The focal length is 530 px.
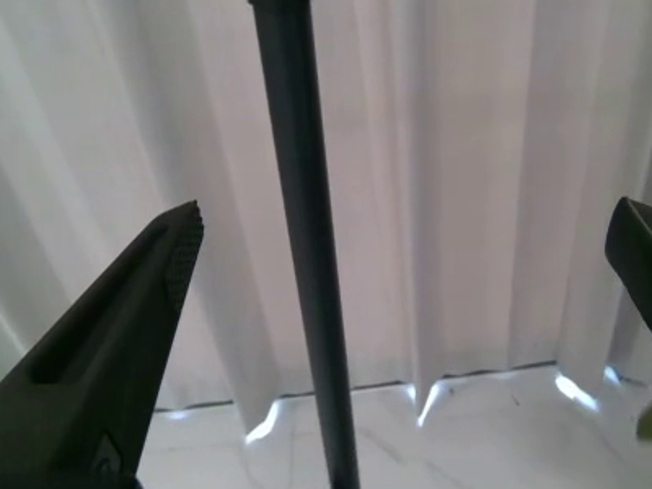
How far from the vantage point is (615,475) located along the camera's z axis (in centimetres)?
110.9

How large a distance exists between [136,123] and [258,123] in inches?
8.13

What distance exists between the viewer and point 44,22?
823 mm

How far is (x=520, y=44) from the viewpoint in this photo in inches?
34.57

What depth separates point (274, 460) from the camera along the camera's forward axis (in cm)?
125.4

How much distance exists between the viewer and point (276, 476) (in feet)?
3.999

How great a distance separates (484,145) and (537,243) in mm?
279

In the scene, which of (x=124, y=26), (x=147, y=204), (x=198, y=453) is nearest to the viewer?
(x=124, y=26)

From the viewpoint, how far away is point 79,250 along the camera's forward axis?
3.706 ft

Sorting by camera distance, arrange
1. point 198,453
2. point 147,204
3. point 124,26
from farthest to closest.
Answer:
point 198,453, point 147,204, point 124,26

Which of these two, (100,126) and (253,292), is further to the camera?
(253,292)

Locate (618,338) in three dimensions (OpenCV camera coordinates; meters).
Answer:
(0.707, 0.227, 1.233)

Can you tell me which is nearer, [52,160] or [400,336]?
[52,160]

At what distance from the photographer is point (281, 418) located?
1349 mm

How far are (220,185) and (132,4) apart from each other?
0.350 meters

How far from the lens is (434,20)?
2.813 feet

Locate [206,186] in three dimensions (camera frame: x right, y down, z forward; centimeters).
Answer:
(-22.6, -11.0, 101.4)

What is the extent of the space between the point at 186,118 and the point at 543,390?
1.056m

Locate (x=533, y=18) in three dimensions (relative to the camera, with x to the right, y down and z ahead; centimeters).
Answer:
(34.6, -37.8, 84.8)

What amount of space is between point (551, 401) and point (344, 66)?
0.952 m

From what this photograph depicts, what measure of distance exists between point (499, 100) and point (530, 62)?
0.083 m

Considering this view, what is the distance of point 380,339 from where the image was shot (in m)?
1.290
